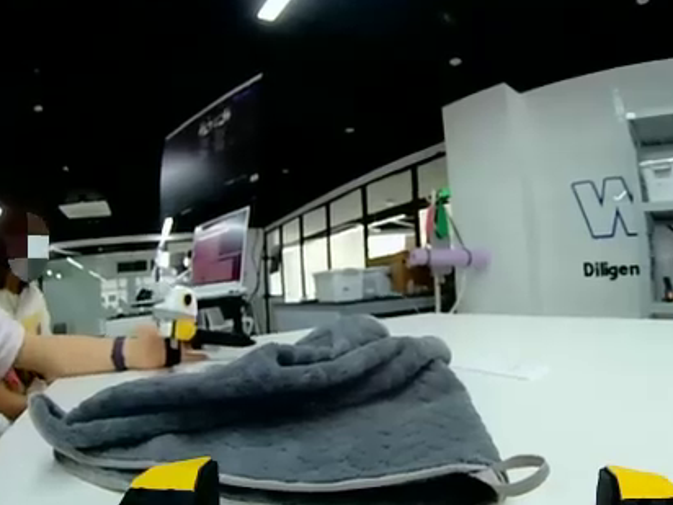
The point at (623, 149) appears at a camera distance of 1.83 m.
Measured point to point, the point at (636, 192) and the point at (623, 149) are 0.84 m apart.
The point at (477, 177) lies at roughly 2.76 m from the camera.
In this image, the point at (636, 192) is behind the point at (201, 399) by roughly 1.11 m.
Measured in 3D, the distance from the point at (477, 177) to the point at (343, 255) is 3.08 m.
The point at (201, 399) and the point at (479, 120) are 3.15 m apart.
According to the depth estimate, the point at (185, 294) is 0.57 m from the camera.
